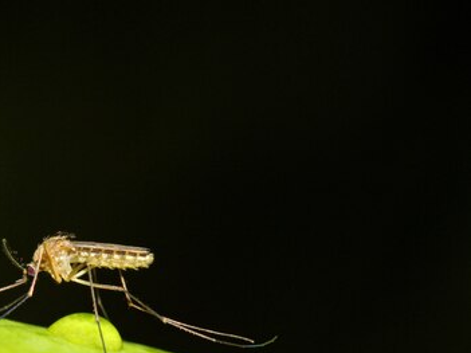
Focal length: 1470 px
Question: distance camera the mosquito @ (x=83, y=271)
Measure in cm. Format: JSON
Answer: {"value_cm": 5.7}

